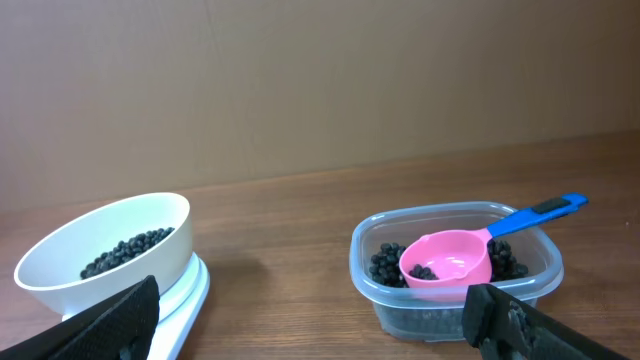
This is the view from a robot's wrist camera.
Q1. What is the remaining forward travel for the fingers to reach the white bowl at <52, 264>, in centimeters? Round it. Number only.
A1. 20

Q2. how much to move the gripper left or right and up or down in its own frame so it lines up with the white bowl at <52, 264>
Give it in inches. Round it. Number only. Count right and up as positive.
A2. -11, -6

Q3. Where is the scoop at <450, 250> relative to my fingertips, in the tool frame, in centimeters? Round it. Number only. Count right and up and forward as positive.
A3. 12, -11, 17

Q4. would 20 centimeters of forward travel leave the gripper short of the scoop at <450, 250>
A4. Nope

